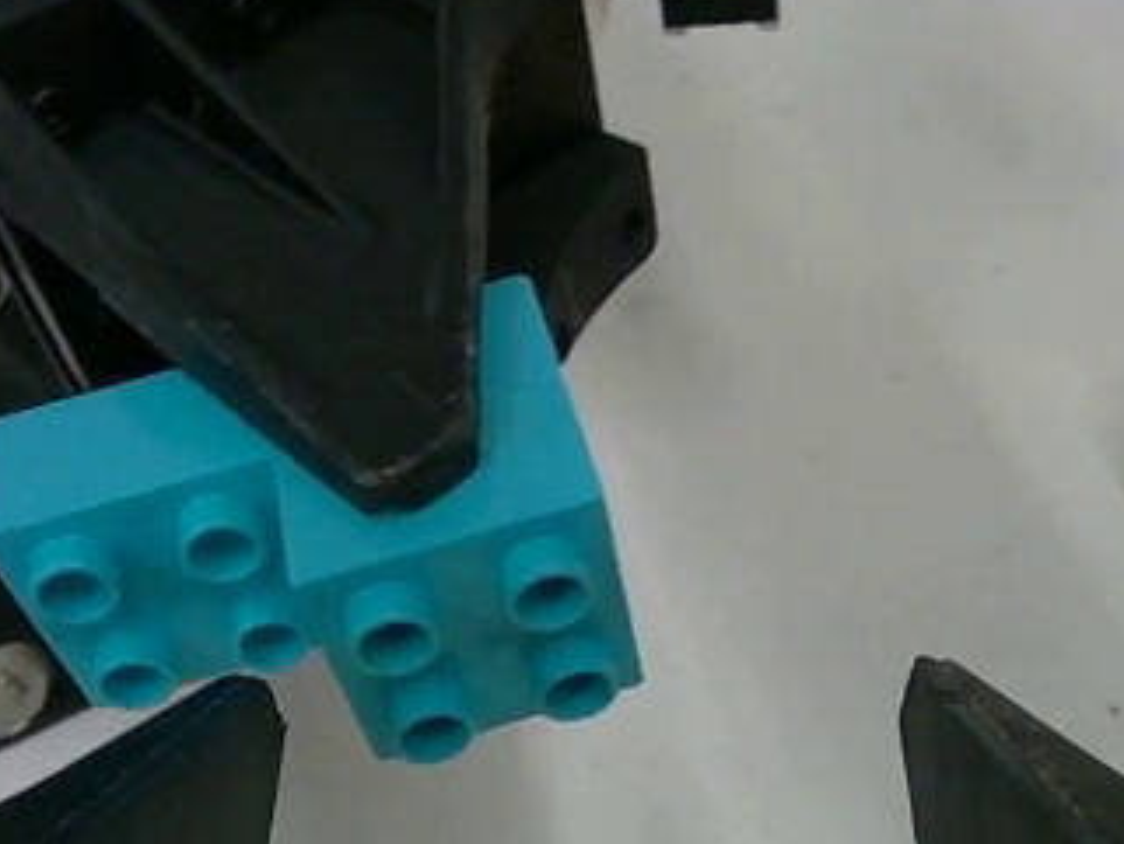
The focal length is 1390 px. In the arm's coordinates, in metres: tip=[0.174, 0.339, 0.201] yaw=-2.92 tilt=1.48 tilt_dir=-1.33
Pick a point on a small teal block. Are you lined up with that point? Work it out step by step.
Small teal block: at (159, 537)
Going straight down, the gripper lands at: (598, 715)
Offset right in the image: about -0.041 m
Offset up in the image: about 0.013 m
Image right, in the arm's axes = (cos(yaw), sin(yaw)) = (cos(-2.92), sin(-2.92)) = (-0.976, -0.220)
Image up, in the arm's axes = (-sin(yaw), cos(yaw)) = (0.220, -0.976)
Move = offset right * image right + offset up * image up = -0.041 * (-0.976, -0.220) + 0.013 * (0.220, -0.976) = (0.043, -0.004) m
New position = tip + move = (0.174, 0.339) + (0.043, -0.004) = (0.217, 0.335) m
Length of the move = sqrt(0.043^2 + (-0.004)^2) = 0.043 m
Lined up (within 0.02 m)? 0.043 >= 0.02, so no
